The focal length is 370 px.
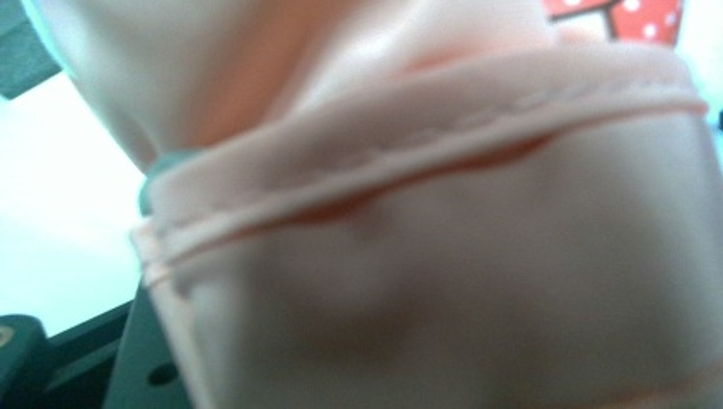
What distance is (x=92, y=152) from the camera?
0.894 feet

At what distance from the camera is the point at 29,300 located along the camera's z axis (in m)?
0.24

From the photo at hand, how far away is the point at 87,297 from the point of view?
236 millimetres

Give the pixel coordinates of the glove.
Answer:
(410, 212)

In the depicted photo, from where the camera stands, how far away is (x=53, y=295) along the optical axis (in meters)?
0.24
